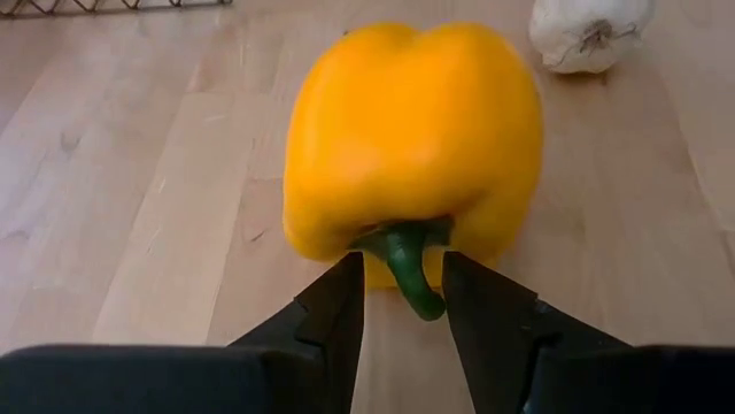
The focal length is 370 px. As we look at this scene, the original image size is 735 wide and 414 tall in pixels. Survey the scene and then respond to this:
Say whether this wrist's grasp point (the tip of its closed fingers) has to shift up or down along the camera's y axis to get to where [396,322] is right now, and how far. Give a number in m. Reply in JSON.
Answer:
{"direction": "down", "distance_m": 0.020}

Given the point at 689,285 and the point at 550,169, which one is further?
the point at 550,169

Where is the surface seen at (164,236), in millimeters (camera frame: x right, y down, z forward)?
(-87, 11, 157)

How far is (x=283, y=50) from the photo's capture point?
20.4 cm

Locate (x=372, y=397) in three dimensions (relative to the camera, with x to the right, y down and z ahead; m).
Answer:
(0.001, 0.061, 0.122)

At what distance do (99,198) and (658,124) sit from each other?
0.251m

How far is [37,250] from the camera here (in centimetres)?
16.0

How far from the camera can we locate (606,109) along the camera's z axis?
0.541 feet

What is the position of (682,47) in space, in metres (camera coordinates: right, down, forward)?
(0.150, -0.078, 0.177)

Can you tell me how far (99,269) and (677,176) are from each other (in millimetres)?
238

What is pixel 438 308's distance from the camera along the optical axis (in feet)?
0.328

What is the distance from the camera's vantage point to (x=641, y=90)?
0.168 metres

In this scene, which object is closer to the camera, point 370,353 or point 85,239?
point 370,353

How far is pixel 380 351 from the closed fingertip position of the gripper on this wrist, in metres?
0.035

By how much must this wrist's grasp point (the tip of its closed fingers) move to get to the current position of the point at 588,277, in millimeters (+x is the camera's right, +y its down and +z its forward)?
(68, 5, 23)

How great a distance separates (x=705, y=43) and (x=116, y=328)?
0.947ft

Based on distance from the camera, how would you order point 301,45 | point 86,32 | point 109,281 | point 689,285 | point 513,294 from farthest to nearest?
point 86,32 → point 301,45 → point 109,281 → point 689,285 → point 513,294

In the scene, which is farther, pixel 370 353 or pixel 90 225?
pixel 90 225

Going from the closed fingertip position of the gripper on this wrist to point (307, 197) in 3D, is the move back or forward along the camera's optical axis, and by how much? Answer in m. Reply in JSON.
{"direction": "back", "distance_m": 0.017}

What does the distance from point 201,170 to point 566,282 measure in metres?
0.159

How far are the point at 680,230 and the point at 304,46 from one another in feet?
0.628

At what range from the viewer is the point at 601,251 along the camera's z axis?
0.447 feet

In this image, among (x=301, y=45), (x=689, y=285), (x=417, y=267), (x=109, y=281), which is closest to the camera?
(x=417, y=267)

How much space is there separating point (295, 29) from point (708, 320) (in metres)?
0.226

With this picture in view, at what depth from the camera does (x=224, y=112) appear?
186mm

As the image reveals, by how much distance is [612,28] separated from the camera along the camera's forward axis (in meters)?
0.150

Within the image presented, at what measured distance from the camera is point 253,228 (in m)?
0.155
